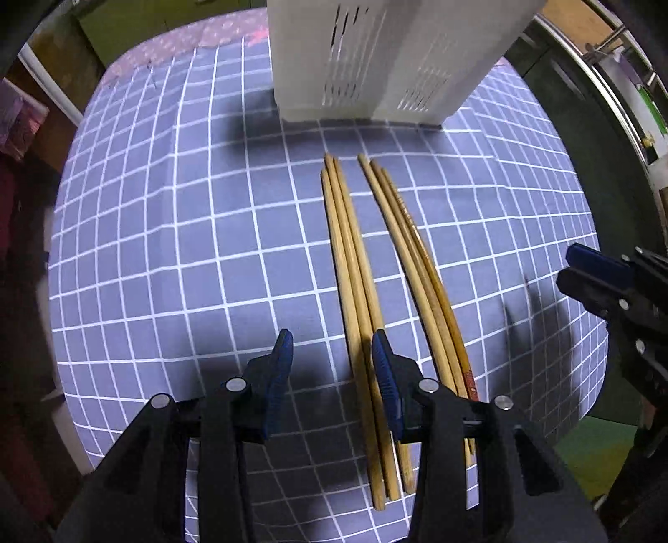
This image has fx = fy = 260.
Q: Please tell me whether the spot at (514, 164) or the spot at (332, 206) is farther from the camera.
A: The spot at (514, 164).
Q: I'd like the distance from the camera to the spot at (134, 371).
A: Approx. 124 millimeters.
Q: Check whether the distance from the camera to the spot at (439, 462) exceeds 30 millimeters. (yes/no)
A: Yes.
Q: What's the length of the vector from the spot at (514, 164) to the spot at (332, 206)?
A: Approx. 189 millimeters.
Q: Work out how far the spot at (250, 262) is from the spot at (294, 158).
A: Approx. 73 millimeters.
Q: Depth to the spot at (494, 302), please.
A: Approx. 159 millimeters.
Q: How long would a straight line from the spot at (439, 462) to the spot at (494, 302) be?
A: Approx. 148 millimeters.
